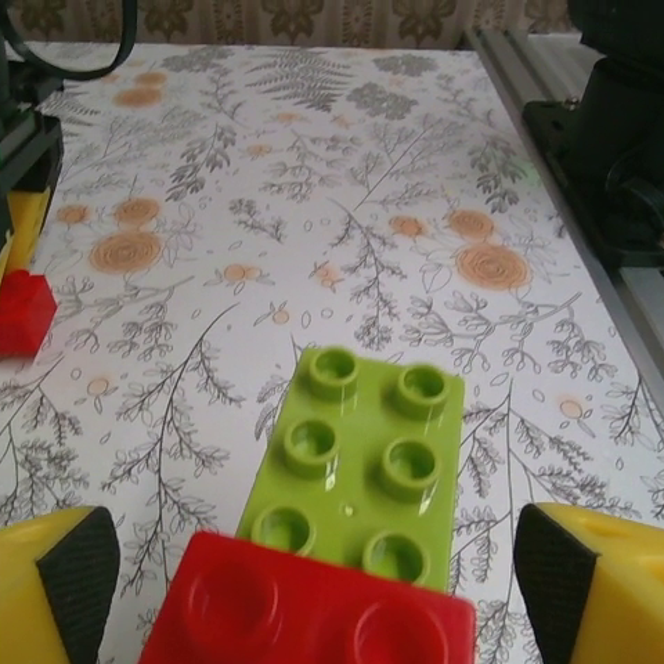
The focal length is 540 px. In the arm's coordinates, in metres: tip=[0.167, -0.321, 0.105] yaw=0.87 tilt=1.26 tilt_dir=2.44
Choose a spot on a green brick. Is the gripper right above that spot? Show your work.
Green brick: at (363, 464)
Spot straight below the gripper: (315, 530)
Gap right in the picture ~ 0.008 m
Gap up in the picture ~ 0.004 m
Picture right, in the arm's axes = (cos(yaw), sin(yaw)) = (cos(0.87), sin(0.87)) = (0.645, 0.764)
Picture up, in the arm's axes = (-sin(yaw), cos(yaw)) = (-0.764, 0.645)
Move = gap right * picture right + gap up * picture up = 0.008 * (0.645, 0.764) + 0.004 * (-0.764, 0.645) = (0.002, 0.009) m
Target = tip + move = (0.167, -0.321) + (0.002, 0.009) = (0.169, -0.312) m
Distance to move = sqrt(0.002**2 + 0.009**2) = 0.009 m
Lined up (within 0.02 m)? 0.009 < 0.02, so yes
